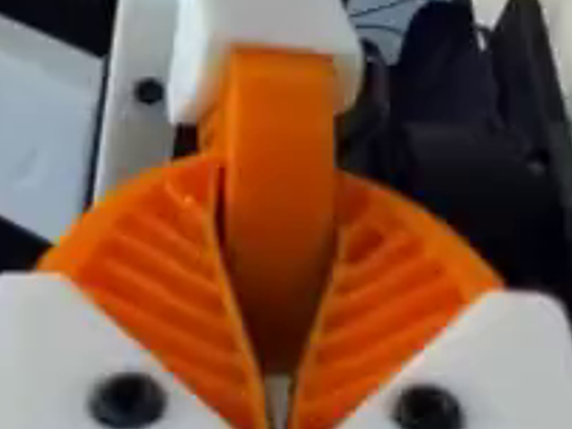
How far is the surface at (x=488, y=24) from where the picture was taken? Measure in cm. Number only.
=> 54.8
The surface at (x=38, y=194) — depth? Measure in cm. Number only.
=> 30.8
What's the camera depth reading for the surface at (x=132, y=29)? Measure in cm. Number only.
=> 25.3
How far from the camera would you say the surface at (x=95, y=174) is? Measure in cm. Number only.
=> 29.0
